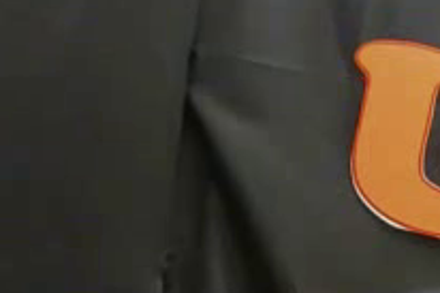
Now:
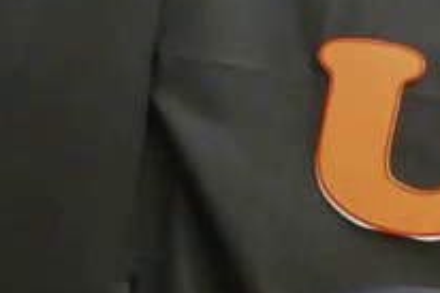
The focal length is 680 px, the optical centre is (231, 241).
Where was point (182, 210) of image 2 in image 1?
[216, 209]
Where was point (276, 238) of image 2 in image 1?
[310, 238]
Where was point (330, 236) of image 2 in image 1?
[363, 236]
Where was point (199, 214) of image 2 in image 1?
[234, 213]
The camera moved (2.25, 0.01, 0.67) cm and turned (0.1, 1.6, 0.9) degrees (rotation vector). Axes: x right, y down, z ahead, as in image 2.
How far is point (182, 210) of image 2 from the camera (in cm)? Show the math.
Same point in image 1: (216, 209)
Lens distortion: too large to triangulate
Depth by eye ≈ 108.0 cm
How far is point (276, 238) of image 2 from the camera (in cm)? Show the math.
Same point in image 1: (310, 238)
Lens distortion: small
Without the rotation = (310, 238) rotated by (-0.1, -1.6, -0.9) degrees = (291, 238)
Disparity in x = 291 − 276 = 15 px
Pixels from centre = 291 − 231 = 60 px
Depth = (focal length × move right − pixels from centre × move ahead) / disparity = (680 × 2.25 − 60 × 0.67) / 15 = (1530 − 40.2) / 15 = 1489.8 / 15 = 99.3 cm
